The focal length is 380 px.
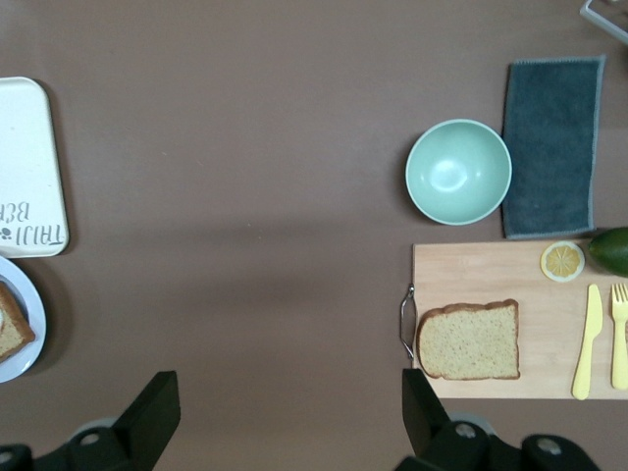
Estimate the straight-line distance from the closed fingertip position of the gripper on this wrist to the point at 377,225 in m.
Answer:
0.407

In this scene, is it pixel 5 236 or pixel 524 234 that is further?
pixel 5 236

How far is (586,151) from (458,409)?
16.39 inches

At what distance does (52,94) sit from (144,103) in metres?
0.141

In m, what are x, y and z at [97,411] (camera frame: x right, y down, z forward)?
(-0.366, 0.293, 0.630)

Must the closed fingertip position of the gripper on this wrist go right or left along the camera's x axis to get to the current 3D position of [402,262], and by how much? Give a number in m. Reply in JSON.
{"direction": "right", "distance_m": 0.137}

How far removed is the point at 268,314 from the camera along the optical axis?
0.582 metres

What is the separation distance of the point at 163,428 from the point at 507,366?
55.5 centimetres

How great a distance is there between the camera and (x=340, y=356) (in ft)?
1.917

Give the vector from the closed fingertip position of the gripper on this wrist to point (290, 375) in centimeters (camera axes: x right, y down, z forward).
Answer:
(-2.9, 15.7, 43.1)

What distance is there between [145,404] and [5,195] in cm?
63.7

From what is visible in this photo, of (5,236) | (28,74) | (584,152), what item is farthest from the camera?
(5,236)

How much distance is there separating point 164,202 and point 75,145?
0.159 metres

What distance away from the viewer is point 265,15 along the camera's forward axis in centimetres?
51.7

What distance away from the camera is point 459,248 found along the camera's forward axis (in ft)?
1.772

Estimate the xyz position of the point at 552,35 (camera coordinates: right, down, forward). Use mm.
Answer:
(313, -266, 498)

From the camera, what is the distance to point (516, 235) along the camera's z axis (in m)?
0.533

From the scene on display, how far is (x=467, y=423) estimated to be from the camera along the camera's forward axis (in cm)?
10.4

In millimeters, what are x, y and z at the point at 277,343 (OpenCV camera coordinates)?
(-61, 166, 588)

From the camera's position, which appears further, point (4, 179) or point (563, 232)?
point (4, 179)

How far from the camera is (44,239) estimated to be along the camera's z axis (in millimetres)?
586

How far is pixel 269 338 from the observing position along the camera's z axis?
1.928 feet

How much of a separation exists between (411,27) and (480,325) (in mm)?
421

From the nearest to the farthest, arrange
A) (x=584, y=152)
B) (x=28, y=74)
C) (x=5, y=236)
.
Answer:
1. (x=584, y=152)
2. (x=28, y=74)
3. (x=5, y=236)

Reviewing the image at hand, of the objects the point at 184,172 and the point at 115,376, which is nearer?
the point at 184,172

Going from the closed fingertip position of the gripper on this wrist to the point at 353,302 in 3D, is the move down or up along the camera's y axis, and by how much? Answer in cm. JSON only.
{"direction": "down", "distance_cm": 3.9}

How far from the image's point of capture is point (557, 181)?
0.523m
